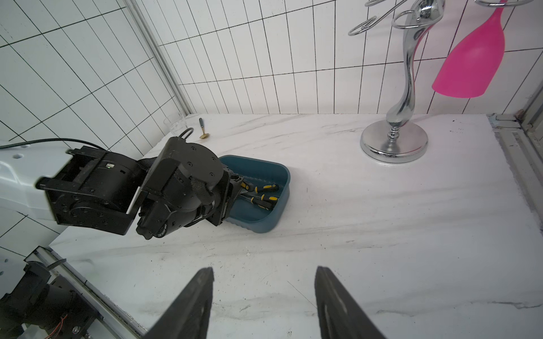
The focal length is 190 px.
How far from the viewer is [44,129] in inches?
22.19

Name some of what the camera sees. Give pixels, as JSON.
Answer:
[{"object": "thin black cable", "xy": [38, 140]}]

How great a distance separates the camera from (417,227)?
360mm

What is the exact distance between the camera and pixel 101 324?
0.38 m

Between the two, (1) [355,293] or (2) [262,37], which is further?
(2) [262,37]

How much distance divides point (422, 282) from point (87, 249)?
0.78 meters

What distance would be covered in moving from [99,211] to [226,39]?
672 millimetres

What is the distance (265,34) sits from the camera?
0.61 meters

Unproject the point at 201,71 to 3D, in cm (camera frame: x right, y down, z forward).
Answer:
(-26.7, -38.8, 79.9)

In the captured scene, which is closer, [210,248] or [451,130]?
[210,248]

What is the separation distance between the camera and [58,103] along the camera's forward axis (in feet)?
1.91

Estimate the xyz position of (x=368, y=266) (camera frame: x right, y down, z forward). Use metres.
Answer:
(0.184, 0.161, 0.337)

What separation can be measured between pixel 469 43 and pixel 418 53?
0.17 m

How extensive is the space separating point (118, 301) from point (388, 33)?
0.88 metres

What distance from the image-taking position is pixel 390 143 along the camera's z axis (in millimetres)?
486

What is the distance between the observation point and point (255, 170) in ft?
1.71

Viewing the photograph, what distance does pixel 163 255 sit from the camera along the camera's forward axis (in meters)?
0.46

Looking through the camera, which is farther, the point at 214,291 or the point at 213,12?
the point at 213,12
